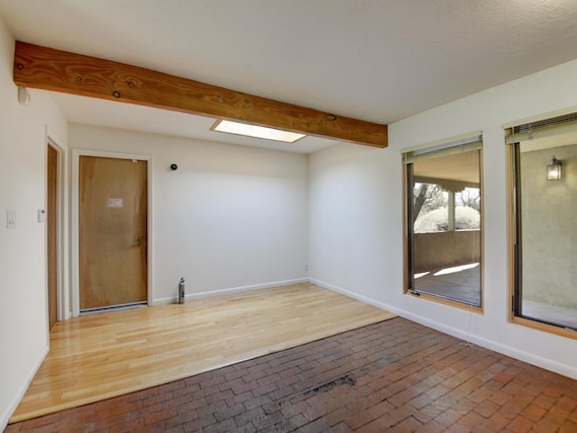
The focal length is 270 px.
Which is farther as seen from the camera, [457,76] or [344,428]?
[457,76]

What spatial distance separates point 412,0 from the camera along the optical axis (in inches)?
63.2

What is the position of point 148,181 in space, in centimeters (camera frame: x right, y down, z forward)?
(-211, -53, 398)

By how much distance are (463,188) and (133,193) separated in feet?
14.5

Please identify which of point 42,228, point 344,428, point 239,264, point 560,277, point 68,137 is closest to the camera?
point 344,428

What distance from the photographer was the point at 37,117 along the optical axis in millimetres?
2372

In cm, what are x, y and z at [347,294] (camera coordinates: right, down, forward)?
(97, 131, 453)

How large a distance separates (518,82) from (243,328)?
380cm

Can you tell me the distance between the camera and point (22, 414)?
1.79 m

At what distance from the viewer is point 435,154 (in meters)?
3.34

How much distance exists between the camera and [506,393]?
6.91ft

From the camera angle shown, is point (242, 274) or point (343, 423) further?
point (242, 274)

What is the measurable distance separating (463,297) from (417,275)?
2.01 ft

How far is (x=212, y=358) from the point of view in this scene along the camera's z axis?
2.54 m

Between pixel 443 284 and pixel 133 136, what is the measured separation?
4.75 metres

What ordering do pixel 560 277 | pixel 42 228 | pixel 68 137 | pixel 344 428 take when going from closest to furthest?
pixel 344 428, pixel 42 228, pixel 560 277, pixel 68 137

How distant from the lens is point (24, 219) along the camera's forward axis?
2.09m

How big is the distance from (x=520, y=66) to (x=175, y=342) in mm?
4172

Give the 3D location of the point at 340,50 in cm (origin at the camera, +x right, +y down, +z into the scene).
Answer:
(39, -128, 207)

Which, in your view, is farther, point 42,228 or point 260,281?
point 260,281

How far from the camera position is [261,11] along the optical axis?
167 cm

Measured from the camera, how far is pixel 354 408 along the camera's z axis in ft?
6.32

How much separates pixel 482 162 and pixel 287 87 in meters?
2.18
